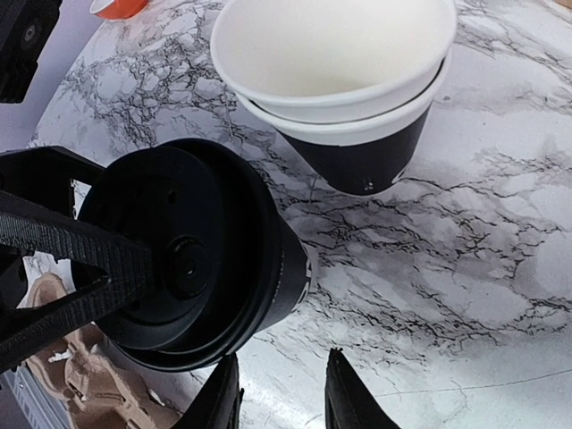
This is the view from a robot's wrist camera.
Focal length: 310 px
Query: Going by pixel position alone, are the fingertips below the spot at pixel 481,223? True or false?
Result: True.
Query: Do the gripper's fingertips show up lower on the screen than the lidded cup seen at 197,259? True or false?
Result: True.
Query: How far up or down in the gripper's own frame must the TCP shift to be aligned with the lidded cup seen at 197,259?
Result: Up by 1.4 in.
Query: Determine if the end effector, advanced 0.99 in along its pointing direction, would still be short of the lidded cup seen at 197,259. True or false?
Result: False.
